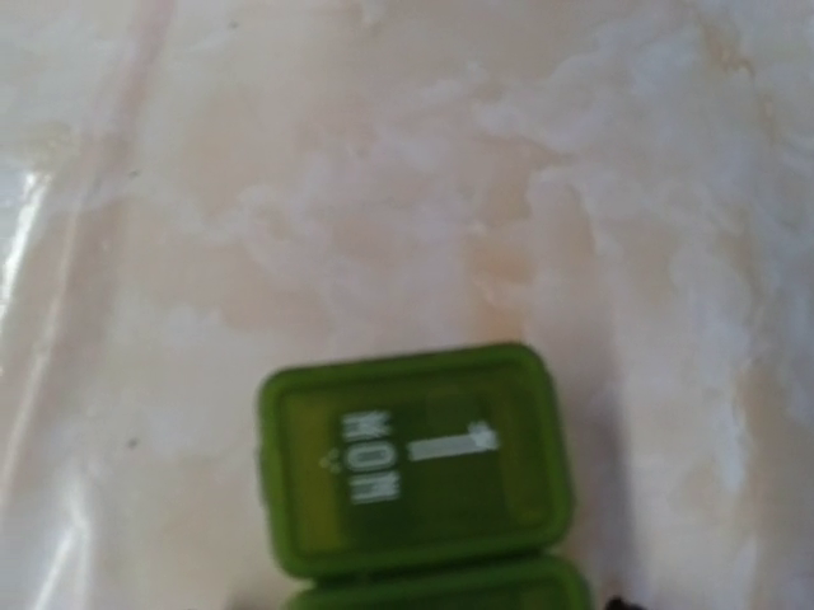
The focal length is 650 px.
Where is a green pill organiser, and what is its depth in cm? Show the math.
Position in the image: (412, 458)
Edges: (267, 509), (568, 474)
Size in pixels = √((568 - 267)² + (509 - 474)²) = 303 px
Real size ≈ 4.0 cm
Distance from the camera = focal length · real size / size in pixels = 650 · 4.0 / 303 = 8.6 cm
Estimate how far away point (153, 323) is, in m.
0.112
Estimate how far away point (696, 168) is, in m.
0.128
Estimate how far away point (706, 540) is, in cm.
10.4
